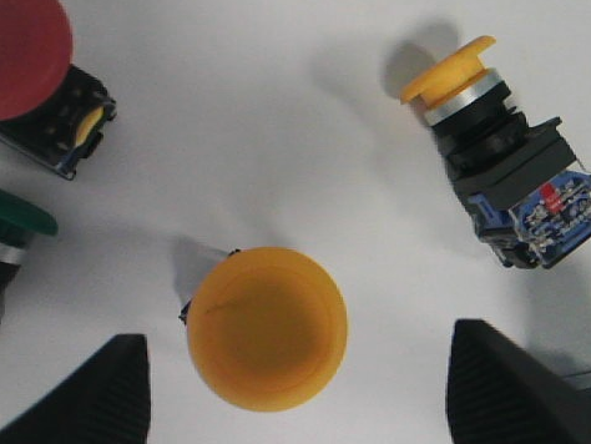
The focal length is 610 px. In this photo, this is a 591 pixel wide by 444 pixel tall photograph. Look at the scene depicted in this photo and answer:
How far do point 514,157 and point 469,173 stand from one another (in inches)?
0.67

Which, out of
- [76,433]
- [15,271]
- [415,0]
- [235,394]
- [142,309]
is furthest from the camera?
[415,0]

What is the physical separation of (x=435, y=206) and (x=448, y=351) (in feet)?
0.181

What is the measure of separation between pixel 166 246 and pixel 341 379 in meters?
0.080

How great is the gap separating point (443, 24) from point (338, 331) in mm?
150

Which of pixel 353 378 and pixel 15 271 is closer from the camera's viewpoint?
pixel 15 271

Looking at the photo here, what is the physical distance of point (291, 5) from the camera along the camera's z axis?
0.774 ft

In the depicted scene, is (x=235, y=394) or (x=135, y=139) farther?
(x=135, y=139)

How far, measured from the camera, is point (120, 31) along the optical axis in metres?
0.227

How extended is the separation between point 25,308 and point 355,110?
5.43 inches

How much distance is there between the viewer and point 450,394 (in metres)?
0.117

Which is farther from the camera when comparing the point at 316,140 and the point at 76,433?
the point at 316,140

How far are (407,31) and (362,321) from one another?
0.378 ft

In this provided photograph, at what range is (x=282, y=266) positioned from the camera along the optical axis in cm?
15.0

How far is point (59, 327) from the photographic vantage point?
21.4 centimetres

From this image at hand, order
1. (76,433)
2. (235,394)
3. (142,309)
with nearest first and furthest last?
(76,433), (235,394), (142,309)

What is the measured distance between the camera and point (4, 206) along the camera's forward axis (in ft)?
0.597

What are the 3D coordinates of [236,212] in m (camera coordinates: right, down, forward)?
(-0.022, -0.003, 0.226)

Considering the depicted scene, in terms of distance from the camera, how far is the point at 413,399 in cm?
22.8

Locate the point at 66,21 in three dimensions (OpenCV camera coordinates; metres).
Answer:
(-0.057, -0.050, 0.156)

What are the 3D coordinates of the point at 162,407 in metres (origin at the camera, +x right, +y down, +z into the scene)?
(-0.046, 0.064, 0.216)

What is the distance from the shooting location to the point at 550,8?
252 mm

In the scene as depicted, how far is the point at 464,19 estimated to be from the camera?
24.5 centimetres
